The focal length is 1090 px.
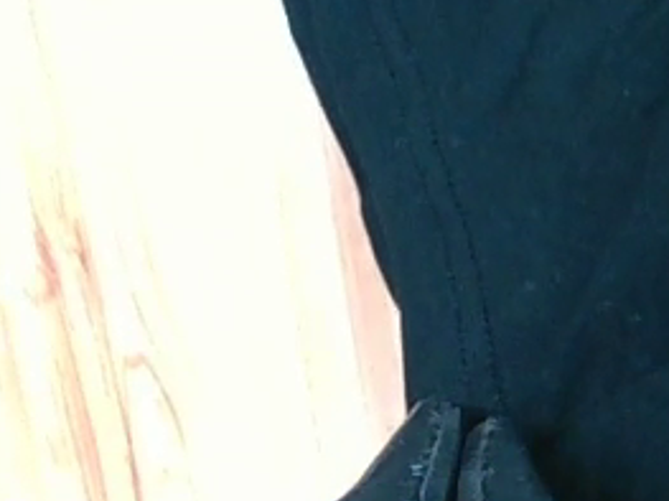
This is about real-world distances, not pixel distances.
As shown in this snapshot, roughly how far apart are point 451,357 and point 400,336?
0.012 m

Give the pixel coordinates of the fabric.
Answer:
(522, 286)

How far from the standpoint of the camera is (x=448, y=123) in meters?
0.206

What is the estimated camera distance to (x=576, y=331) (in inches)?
7.72

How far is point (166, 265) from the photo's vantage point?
0.229 metres

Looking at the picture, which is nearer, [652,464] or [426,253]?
[652,464]

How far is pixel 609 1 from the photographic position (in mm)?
194

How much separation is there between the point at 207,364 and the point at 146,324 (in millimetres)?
16

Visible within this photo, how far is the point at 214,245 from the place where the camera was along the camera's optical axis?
0.225 meters

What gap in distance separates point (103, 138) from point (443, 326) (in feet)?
0.267

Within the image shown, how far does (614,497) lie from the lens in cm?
18.7

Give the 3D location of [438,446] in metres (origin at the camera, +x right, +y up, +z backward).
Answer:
(0.013, -0.023, -0.127)

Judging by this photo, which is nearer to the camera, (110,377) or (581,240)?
(581,240)

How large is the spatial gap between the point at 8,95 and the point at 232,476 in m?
0.092

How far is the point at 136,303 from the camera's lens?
232mm

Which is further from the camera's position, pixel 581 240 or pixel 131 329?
pixel 131 329

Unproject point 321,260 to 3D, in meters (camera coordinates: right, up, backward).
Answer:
(-0.002, -0.002, -0.218)

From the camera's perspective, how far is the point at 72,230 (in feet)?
0.776
